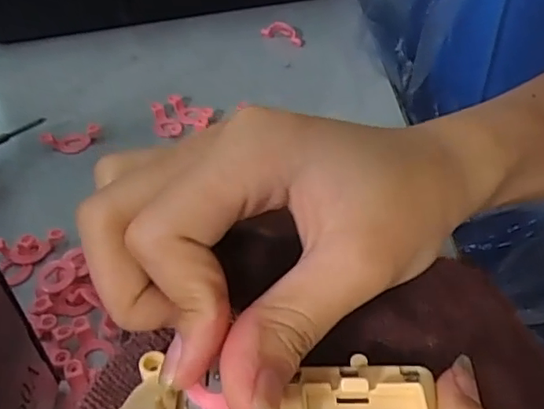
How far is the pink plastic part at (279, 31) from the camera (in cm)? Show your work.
Edges: (261, 29), (303, 42)
Physical size ≈ 3.3 cm
Apparent size = √((303 - 261)² + (42 - 29)²) = 44 px
Focal length ≈ 570 px
Distance from the camera = focal length × physical size / apparent size = 570 × 3.3 / 44 = 42.8 cm
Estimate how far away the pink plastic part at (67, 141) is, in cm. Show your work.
Edges: (41, 141), (101, 129)
Physical size ≈ 3.7 cm
Apparent size = √((101 - 41)² + (141 - 129)²) = 61 px
Distance from the camera = focal length × physical size / apparent size = 570 × 3.7 / 61 = 34.6 cm
